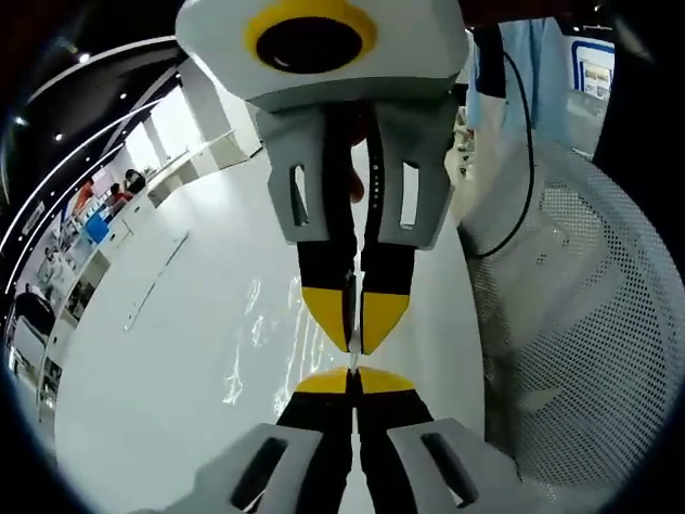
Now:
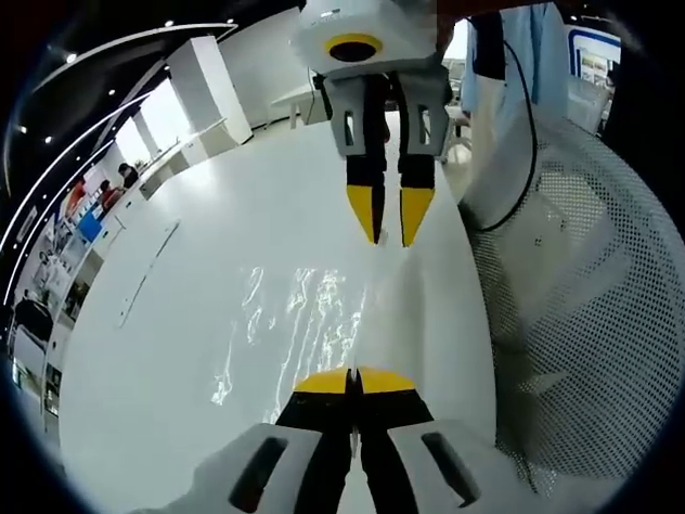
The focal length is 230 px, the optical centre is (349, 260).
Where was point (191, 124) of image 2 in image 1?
[201, 133]
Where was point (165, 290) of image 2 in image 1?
[174, 297]
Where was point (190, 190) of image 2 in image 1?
[199, 200]
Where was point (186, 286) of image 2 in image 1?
[196, 295]
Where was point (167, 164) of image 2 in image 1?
[176, 172]
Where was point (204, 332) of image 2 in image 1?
[212, 340]
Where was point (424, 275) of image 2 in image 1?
[423, 295]
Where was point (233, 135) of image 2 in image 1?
[242, 147]
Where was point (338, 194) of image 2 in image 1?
hidden
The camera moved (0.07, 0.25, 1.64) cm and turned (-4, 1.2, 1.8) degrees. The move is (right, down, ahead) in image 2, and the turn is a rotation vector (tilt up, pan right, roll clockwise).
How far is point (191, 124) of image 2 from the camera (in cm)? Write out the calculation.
Same point in image 1: (201, 133)
Lens distortion: too large to triangulate
Estimated depth: about 299.2 cm
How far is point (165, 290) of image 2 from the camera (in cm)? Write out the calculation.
Same point in image 1: (174, 297)
Lens distortion: too large to triangulate
Estimated depth: about 30.0 cm
